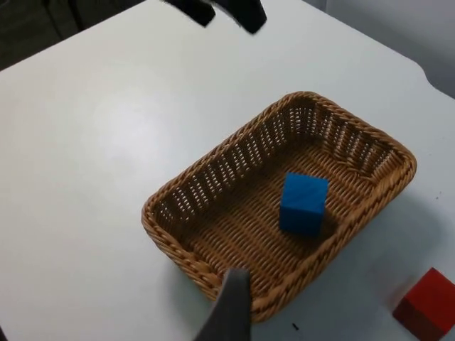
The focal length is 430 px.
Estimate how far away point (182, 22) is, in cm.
83.2
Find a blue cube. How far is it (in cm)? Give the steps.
Pixel: (304, 204)
Edge pixels: (297, 235), (308, 175)
Span in pixels = sqrt((308 - 297)**2 + (235 - 175)**2) = 61 px
Physical span ~ 7.4 cm
Distance = focal length * physical span / span in pixels = 430 * 7.4 / 61 = 52.2 cm
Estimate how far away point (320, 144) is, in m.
0.612
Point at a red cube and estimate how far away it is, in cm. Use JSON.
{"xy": [426, 305], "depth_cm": 43.0}
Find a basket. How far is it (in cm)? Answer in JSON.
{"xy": [207, 191], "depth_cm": 55.2}
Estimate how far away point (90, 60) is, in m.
0.774
